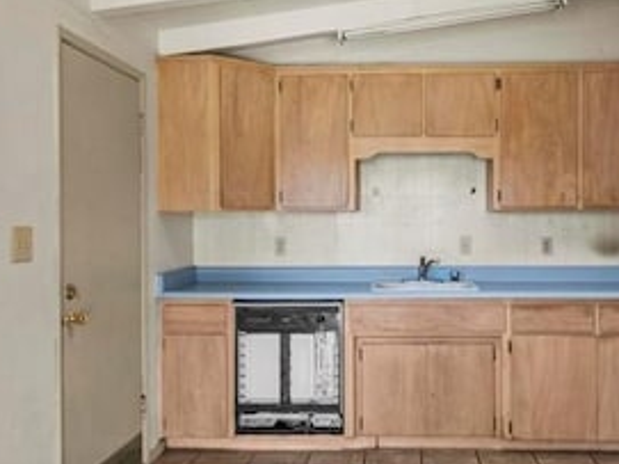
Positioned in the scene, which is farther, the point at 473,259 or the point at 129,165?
the point at 473,259

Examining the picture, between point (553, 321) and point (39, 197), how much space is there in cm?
264

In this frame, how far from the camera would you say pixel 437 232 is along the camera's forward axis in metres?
4.30

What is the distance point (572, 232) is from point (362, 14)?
189 centimetres

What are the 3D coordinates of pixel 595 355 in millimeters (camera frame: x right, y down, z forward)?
(1576, 678, 3604)

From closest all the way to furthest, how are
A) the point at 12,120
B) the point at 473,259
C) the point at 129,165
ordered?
the point at 12,120 → the point at 129,165 → the point at 473,259

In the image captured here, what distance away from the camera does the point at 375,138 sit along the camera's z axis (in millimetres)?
4026

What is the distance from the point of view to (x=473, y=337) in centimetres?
371

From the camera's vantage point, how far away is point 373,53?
4.30 metres

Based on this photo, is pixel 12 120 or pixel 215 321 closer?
pixel 12 120

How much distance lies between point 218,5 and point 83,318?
5.71ft

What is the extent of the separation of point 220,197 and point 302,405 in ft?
4.15

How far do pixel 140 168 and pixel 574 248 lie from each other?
2.67 m

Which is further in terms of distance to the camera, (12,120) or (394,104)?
(394,104)

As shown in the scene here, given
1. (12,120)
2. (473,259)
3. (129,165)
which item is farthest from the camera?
(473,259)

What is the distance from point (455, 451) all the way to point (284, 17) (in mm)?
2584

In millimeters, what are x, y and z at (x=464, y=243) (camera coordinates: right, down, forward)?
(1009, 72, 4275)

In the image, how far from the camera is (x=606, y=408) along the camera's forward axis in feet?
11.8

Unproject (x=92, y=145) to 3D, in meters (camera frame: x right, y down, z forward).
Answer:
(-0.97, -0.39, 3.14)

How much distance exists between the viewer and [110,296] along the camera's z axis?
10.9 feet

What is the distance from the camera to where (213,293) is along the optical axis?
3931 mm

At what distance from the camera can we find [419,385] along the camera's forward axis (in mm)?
3746

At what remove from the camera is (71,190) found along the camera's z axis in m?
2.93
